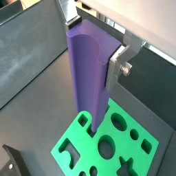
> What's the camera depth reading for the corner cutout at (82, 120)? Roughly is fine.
390 millimetres
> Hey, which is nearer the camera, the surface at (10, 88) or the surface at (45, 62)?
The surface at (10, 88)
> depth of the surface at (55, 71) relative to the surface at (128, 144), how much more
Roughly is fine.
200 millimetres
